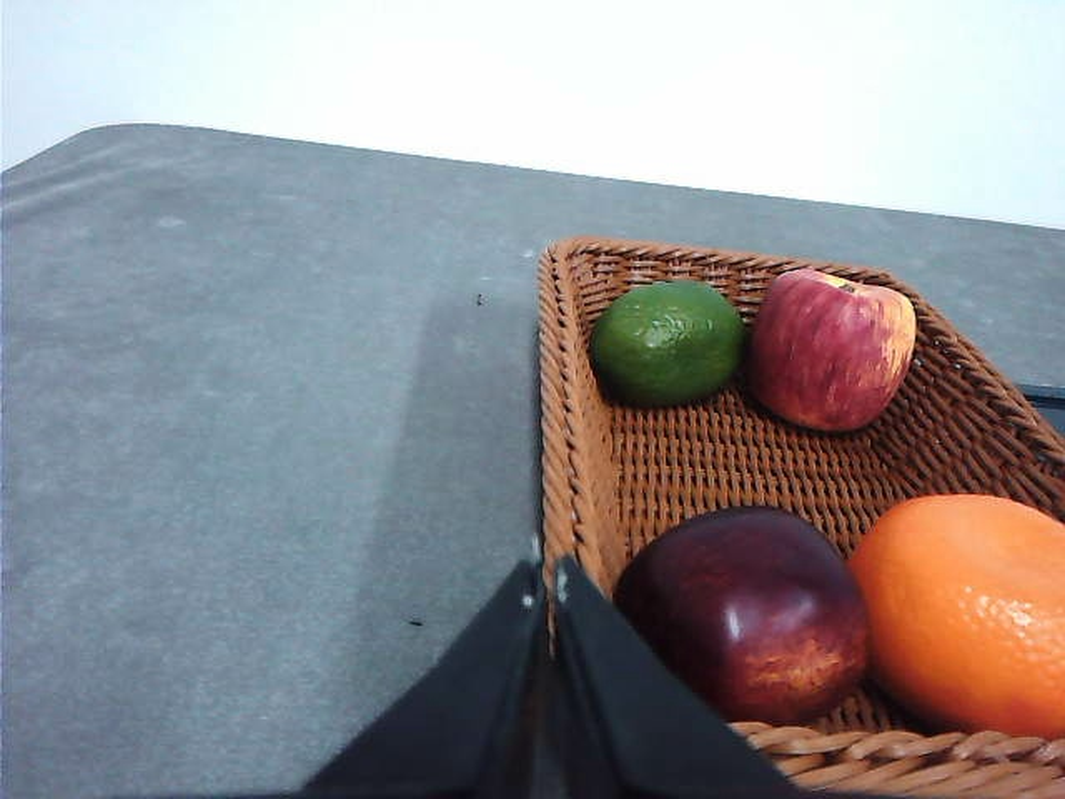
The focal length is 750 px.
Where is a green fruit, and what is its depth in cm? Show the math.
Location: (666, 342)
Edge pixels: (589, 343), (743, 343)
Size in pixels = 743 - 589 = 154 px
Real size ~ 7.3 cm
Distance from the camera = focal length * real size / size in pixels = 750 * 7.3 / 154 = 35.6 cm
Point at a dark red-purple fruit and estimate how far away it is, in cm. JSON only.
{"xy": [744, 608], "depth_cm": 19.0}
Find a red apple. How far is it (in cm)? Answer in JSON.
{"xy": [831, 348], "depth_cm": 32.5}
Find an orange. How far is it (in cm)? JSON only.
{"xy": [965, 615], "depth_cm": 20.3}
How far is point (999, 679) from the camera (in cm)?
19.7
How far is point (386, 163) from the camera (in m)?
0.673
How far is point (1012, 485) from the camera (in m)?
0.287
